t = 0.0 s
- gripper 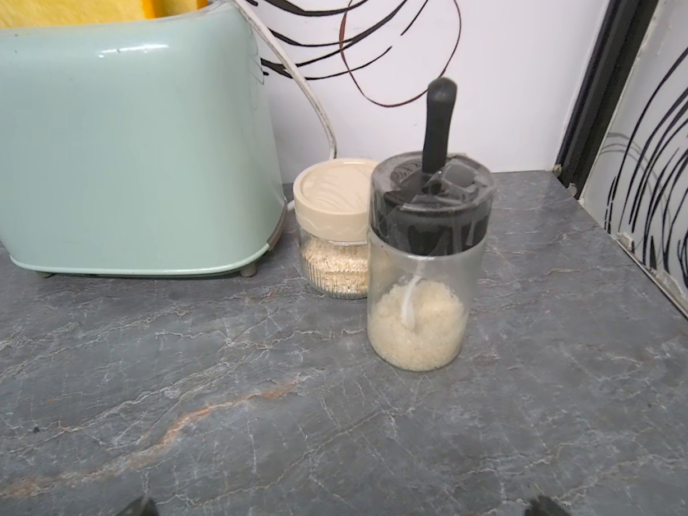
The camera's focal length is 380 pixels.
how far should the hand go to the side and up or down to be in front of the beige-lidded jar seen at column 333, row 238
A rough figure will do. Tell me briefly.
I'd say 0.01 m left and 0.01 m up.
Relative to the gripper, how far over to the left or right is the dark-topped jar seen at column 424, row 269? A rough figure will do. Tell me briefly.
I'd say 0.04 m right.
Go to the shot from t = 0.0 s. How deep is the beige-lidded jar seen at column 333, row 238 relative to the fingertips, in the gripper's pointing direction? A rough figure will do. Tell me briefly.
Around 0.18 m to go.
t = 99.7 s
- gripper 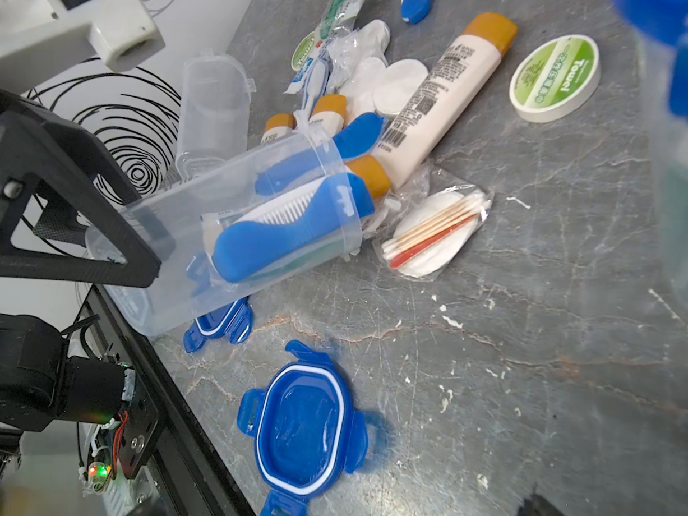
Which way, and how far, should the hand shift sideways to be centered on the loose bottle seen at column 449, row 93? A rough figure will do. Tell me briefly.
0.06 m right, roughly.
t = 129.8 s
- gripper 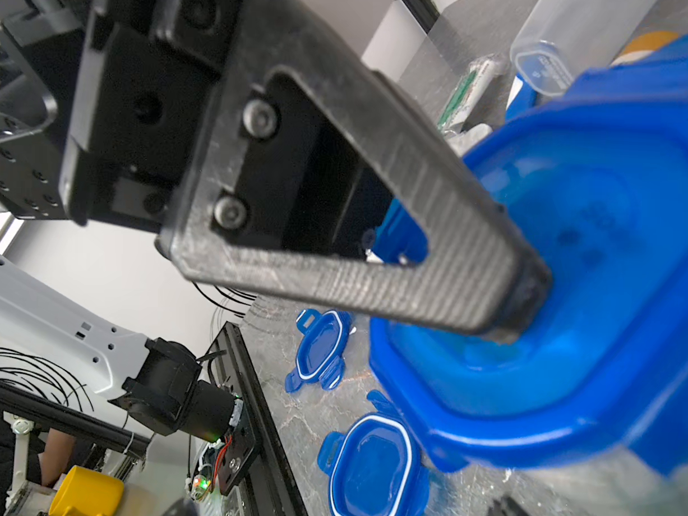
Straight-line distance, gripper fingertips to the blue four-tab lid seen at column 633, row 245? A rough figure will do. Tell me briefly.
It measures 0.08 m.
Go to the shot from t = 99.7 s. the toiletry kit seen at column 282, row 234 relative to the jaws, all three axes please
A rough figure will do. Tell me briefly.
0.04 m left, 0.03 m up and 0.14 m forward, gripper frame.
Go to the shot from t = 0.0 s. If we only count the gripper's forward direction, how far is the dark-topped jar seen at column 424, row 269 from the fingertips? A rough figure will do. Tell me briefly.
0.12 m in the pointing direction.
